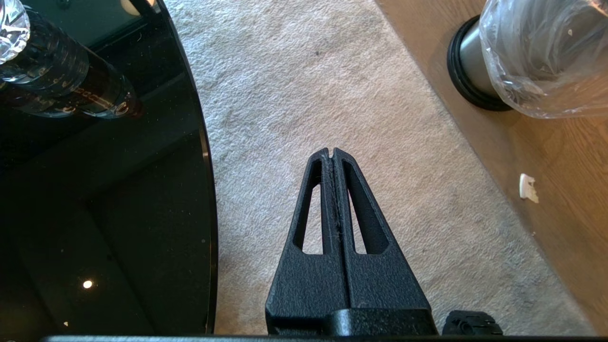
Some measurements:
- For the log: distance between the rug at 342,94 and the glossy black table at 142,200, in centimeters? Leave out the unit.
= 55.0
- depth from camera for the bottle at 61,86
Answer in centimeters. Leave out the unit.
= 24.3
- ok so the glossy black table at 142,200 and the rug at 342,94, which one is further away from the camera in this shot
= rug
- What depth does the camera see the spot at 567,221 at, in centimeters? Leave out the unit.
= 68.7
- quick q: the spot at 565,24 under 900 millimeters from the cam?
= yep
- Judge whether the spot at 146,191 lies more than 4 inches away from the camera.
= yep
